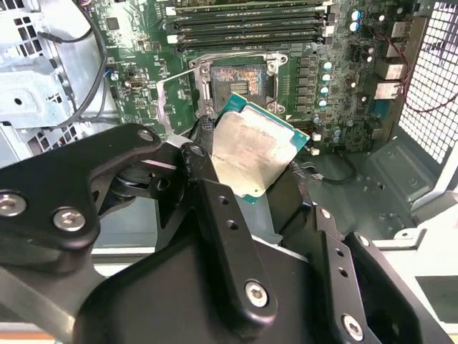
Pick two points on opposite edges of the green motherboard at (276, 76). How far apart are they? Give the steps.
Actual size ≈ 29.8 cm
Endpoints: (109, 76), (401, 76)
Size in the image = 401 - 109 = 292 px
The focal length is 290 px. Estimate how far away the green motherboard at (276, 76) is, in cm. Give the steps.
Depth = focal length · actual size / size in the image = 290 · 29.8 / 292 = 29.6 cm
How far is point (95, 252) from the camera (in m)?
0.246
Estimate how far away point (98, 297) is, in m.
0.055
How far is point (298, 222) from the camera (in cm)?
12.1
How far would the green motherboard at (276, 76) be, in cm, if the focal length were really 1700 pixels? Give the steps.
Depth = focal length · actual size / size in the image = 1700 · 29.8 / 292 = 173.5 cm
